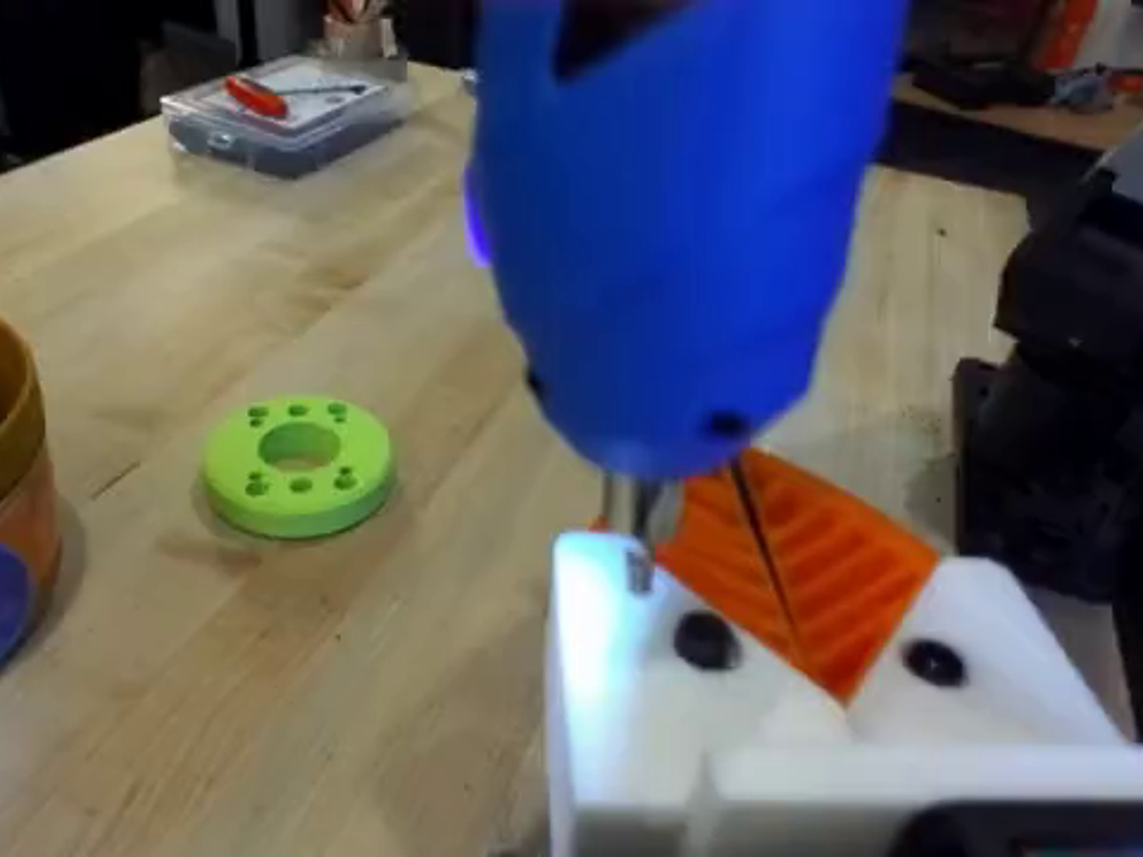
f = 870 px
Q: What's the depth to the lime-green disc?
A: 16.8 in
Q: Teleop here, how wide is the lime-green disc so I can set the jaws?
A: 3.3 in
